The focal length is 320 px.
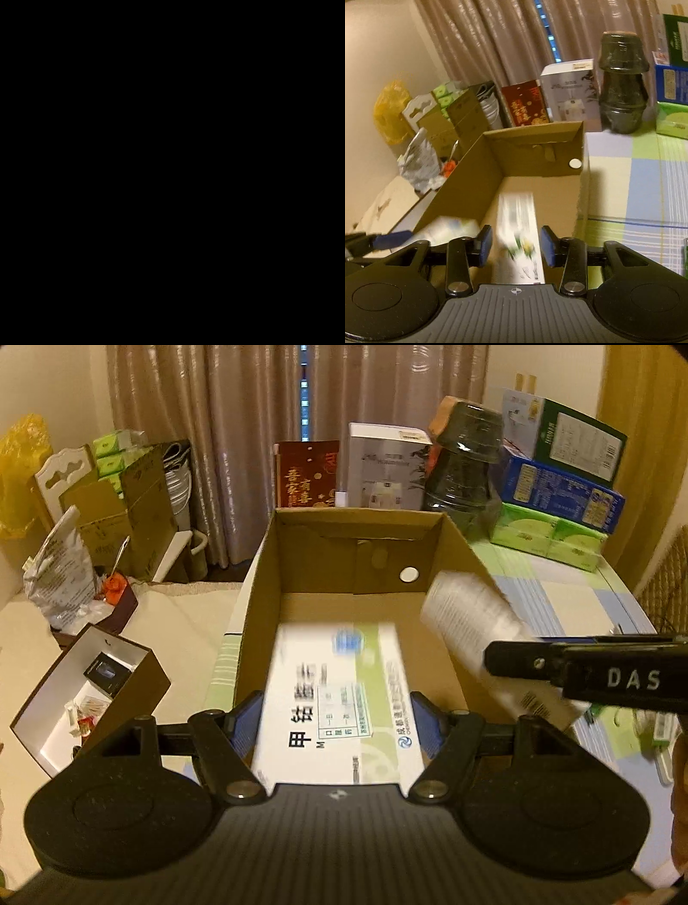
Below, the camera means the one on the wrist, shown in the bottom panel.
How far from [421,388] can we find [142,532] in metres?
1.298

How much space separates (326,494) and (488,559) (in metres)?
0.318

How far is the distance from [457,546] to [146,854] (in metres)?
0.371

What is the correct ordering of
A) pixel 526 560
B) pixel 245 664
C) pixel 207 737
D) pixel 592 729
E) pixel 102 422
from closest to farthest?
pixel 207 737 < pixel 245 664 < pixel 592 729 < pixel 526 560 < pixel 102 422

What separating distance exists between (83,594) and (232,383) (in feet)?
3.631

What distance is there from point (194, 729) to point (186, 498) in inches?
58.84

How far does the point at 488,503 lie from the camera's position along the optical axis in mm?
567

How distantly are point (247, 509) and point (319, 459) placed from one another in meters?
1.228

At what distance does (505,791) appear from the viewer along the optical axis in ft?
0.174

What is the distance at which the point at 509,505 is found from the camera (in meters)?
0.517

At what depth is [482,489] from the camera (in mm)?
502

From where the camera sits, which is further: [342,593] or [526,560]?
[526,560]

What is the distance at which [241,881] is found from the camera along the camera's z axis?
0.035 meters

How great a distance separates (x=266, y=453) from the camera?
1.416m

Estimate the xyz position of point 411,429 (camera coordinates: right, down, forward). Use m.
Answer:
(0.135, -0.351, 0.511)

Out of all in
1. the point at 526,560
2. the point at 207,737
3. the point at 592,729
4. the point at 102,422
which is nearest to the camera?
the point at 207,737

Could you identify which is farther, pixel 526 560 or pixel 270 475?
pixel 270 475

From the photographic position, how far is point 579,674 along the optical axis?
3.66 inches

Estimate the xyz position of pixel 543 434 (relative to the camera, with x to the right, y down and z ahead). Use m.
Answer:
(0.361, -0.322, 0.410)

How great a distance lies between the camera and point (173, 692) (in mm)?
624

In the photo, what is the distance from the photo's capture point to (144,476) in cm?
89.6

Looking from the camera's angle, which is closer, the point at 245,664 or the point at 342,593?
the point at 245,664

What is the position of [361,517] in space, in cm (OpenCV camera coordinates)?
(2.8, -11.9, 36.9)
